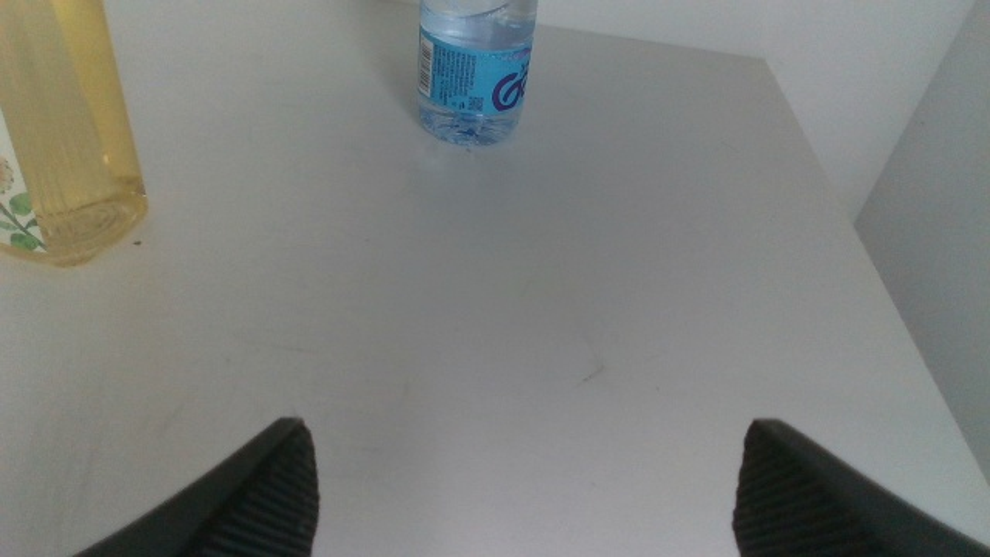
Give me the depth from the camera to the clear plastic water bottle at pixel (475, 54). It's 37.9 centimetres away.
